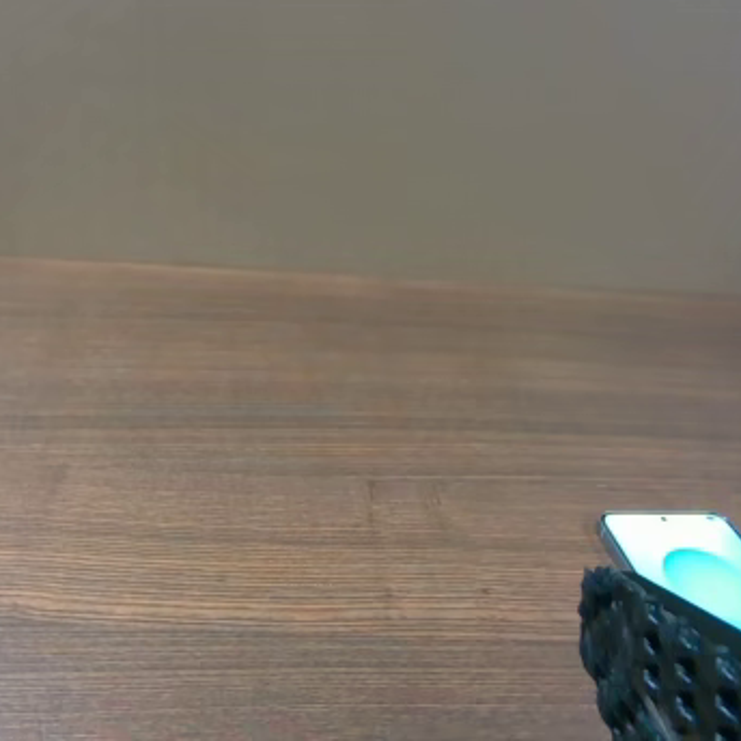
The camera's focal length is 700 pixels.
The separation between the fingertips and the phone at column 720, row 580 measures 13 in.
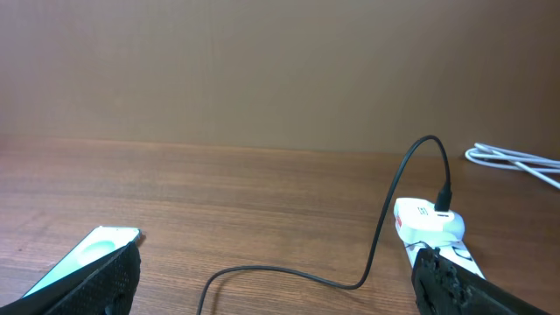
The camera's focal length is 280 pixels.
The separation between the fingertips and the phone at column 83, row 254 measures 14 in.
